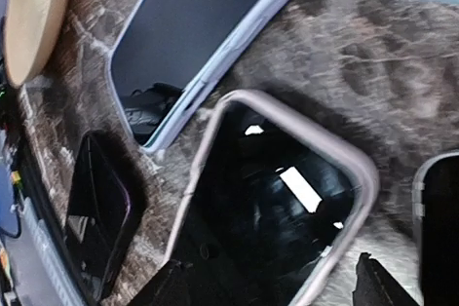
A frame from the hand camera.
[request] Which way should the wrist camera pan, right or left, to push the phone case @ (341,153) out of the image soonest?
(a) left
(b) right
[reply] a
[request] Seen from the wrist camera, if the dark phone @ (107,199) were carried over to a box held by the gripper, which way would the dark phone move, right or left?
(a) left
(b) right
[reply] b
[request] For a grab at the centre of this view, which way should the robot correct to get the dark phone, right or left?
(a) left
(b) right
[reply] a
